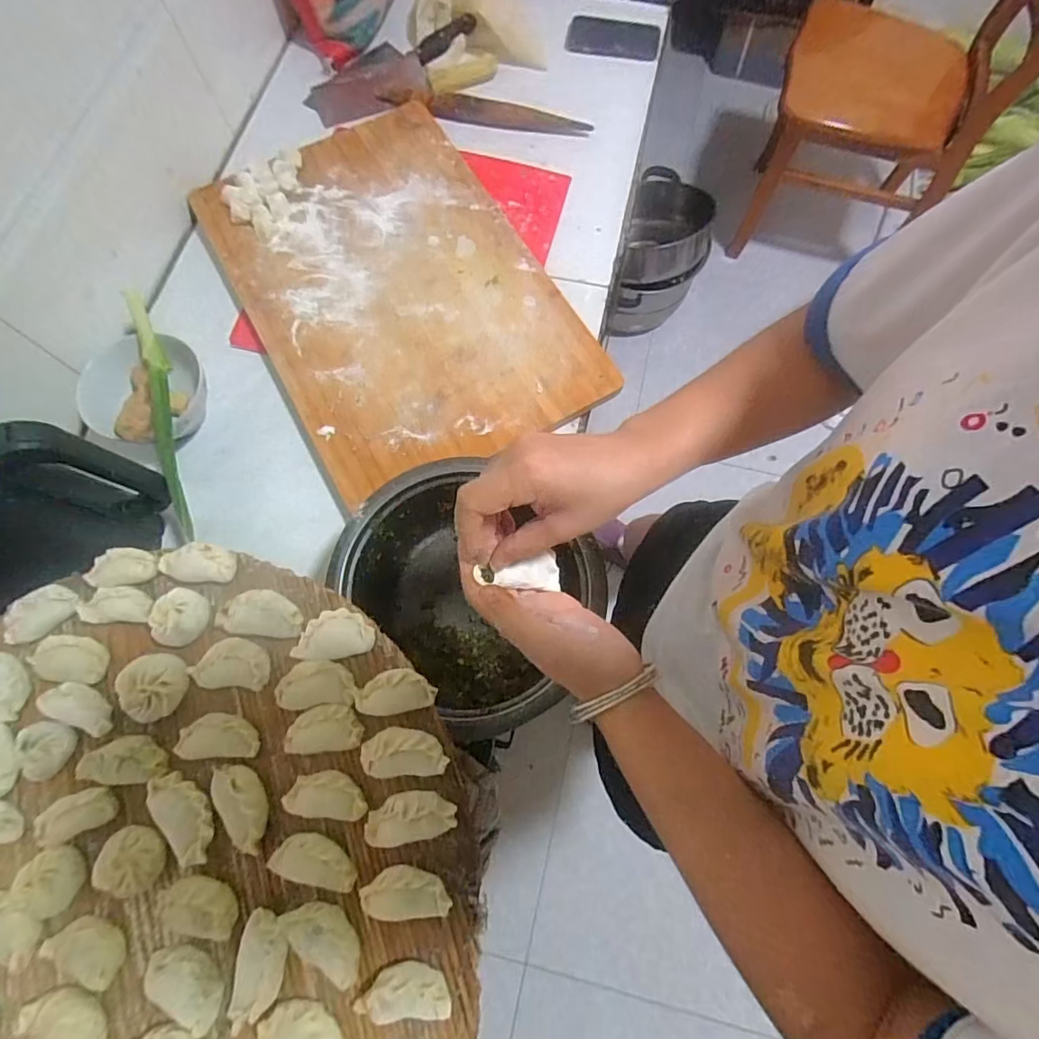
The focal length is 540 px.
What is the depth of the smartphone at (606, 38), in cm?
89.1
